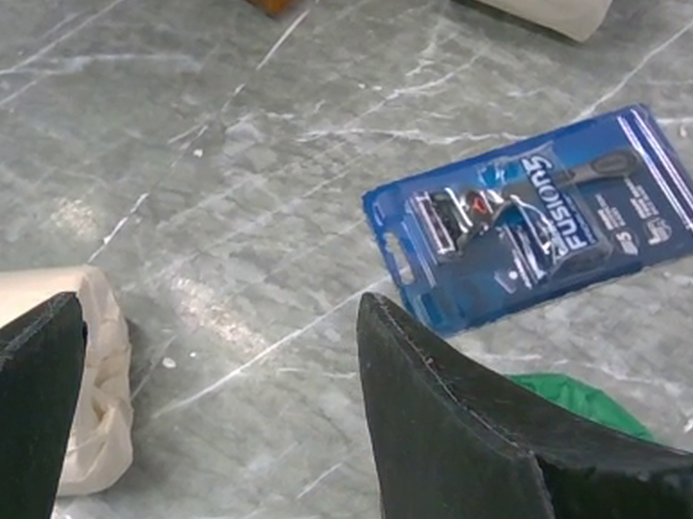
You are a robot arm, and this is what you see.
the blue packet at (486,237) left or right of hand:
Right
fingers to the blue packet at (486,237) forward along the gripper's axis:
18.5 centimetres
